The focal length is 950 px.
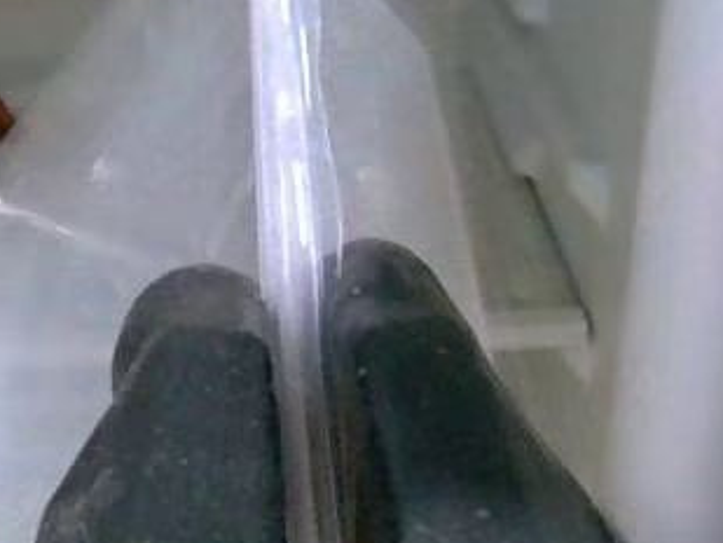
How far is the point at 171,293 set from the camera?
0.083 metres

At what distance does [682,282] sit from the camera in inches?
9.46

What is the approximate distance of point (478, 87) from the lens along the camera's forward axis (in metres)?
0.461

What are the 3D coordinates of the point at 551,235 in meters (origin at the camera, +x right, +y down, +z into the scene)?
(0.068, -0.014, 0.363)

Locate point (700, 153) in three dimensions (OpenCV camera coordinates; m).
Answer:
(0.073, -0.026, 0.220)

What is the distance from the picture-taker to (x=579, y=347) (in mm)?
317

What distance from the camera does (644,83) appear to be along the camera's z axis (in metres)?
0.250

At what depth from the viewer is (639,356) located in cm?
27.9

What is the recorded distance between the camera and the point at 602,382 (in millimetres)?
311

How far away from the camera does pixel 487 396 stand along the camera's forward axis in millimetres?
72

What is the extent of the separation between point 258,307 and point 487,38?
37.6cm

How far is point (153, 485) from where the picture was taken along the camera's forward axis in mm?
61

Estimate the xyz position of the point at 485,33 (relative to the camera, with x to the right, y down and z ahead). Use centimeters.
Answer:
(5.5, -10.9, 44.3)
